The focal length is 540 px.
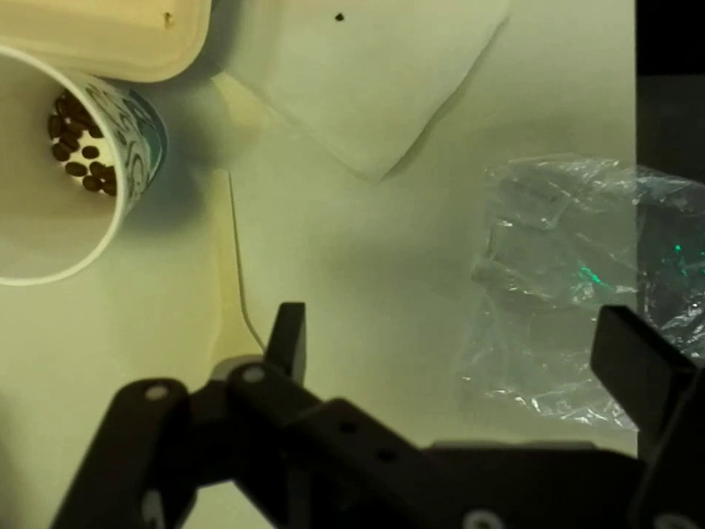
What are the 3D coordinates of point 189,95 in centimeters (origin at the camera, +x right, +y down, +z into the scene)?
(-8.9, -9.2, 29.2)

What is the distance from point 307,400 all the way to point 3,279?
161mm

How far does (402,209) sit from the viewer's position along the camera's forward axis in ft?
1.039

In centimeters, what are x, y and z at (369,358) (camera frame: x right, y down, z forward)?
(1.1, 6.1, 34.7)

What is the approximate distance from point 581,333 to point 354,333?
0.477 ft

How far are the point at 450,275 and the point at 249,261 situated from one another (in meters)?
0.123

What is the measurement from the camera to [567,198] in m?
0.318

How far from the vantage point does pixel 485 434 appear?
36.8 cm

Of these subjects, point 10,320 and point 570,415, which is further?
point 570,415

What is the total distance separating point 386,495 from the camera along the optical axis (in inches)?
2.97

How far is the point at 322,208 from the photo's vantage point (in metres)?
0.315

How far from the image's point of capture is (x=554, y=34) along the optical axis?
290mm

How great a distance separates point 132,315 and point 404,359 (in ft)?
0.568

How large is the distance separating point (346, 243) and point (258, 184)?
6.2 centimetres

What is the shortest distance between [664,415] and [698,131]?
1.195 metres

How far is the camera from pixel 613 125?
306 mm

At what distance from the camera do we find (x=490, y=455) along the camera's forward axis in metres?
0.094

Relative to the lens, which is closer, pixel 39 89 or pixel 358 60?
pixel 39 89

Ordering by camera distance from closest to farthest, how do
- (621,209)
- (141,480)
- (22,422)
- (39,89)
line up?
(141,480), (39,89), (621,209), (22,422)

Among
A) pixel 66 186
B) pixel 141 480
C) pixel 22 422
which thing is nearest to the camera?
pixel 141 480

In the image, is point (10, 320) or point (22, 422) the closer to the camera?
point (10, 320)

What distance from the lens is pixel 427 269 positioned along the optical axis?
0.329 metres

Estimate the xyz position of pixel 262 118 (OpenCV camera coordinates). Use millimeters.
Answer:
(-50, -81, 298)
